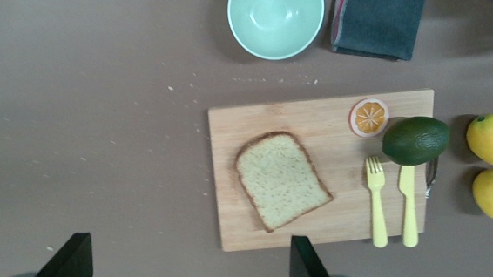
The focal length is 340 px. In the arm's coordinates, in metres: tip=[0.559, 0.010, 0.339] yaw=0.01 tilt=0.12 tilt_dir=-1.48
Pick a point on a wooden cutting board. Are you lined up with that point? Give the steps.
Wooden cutting board: pixel (317, 121)
Where the gripper would land: (204, 107)
Error right in the image ≈ 0.165 m
Error up in the image ≈ -0.021 m
Image right, in the arm's axes = (cos(yaw), sin(yaw)) = (cos(0.01), sin(0.01)) = (1.000, 0.010)
Image up, in the arm's axes = (-sin(yaw), cos(yaw)) = (-0.010, 1.000)
Move = error right × image right + error up × image up = 0.165 × (1.000, 0.010) + (-0.021) × (-0.010, 1.000) = (0.165, -0.019) m
Goal = tip + move = (0.559, 0.010) + (0.165, -0.019) = (0.724, -0.009) m
Length of the move = √(0.165² + (-0.019)²) = 0.166 m
Lined up (within 0.02 m)? 0.166 ≥ 0.02, so no
